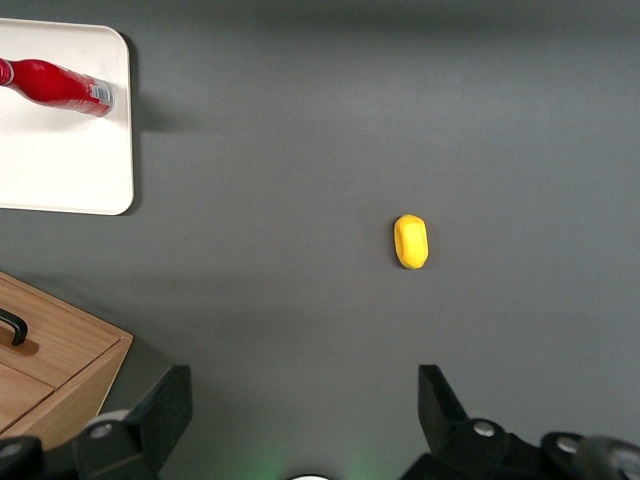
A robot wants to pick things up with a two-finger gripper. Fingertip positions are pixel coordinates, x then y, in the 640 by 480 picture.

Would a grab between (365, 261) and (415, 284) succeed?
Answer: No

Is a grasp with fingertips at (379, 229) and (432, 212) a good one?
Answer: Yes

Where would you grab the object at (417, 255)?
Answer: [[388, 241], [430, 238]]

